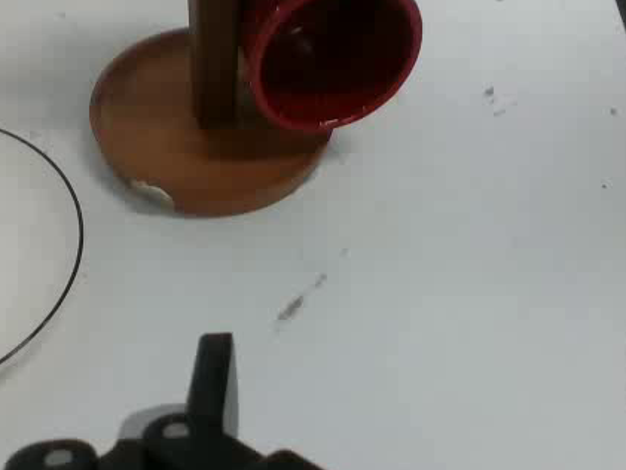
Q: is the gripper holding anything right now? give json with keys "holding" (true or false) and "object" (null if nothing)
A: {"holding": false, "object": null}
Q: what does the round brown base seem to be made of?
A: wood
Q: Does the red mug at pixel (327, 26) lie beyond 430 mm of the camera?
A: Yes
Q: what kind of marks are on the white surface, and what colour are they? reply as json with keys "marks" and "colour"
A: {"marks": "scuffs and small specks", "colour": "dark grey"}
